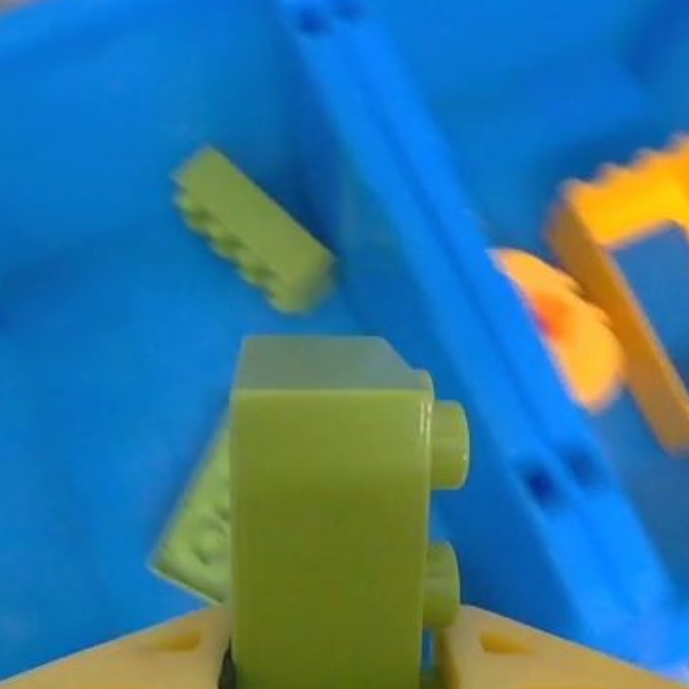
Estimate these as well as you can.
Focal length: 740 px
The span of the lime green lego near (250, 229) along its longest direction is 6.9 cm.
Relative to the camera, the lime green lego near (250, 229) sits at a depth of 26.7 cm.
